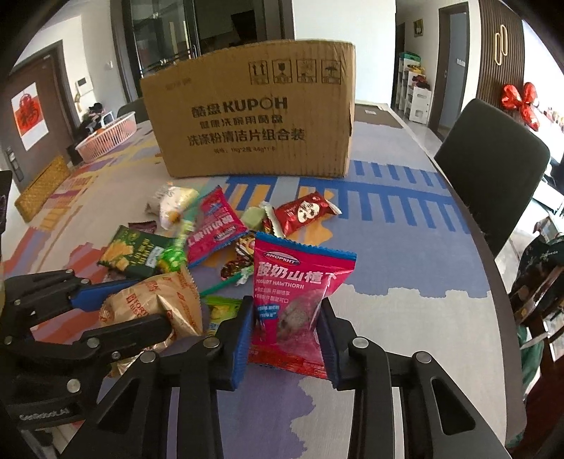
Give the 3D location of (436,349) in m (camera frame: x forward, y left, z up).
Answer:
(0.109, -0.103, -0.072)

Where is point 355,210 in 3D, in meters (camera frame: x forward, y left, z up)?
(0.200, -0.067, 0.031)

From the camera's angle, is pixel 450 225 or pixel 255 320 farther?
pixel 450 225

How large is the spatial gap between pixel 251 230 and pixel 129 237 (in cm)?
12.4

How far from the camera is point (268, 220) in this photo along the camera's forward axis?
178 mm

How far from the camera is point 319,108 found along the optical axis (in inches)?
6.75

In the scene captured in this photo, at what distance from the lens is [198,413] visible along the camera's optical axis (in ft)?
0.141

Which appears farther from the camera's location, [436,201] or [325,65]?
[436,201]

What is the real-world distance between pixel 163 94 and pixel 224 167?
0.392ft

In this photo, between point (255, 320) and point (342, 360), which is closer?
point (342, 360)

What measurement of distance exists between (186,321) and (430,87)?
12.689 feet

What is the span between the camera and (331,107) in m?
0.169

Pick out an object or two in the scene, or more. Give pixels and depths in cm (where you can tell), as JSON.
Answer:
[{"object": "pink basket", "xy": [105, 139]}, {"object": "pink yogurt hawthorn packet", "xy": [292, 282], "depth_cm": 10.4}, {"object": "dark chair", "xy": [490, 165]}, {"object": "red packet", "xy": [302, 211], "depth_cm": 17.8}, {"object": "woven box", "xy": [42, 186]}]

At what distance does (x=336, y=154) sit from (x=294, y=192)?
2.38 inches

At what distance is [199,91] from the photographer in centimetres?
16.7

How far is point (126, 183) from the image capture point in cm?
29.0

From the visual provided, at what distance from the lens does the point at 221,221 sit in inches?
6.87

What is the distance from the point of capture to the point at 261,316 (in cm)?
10.3
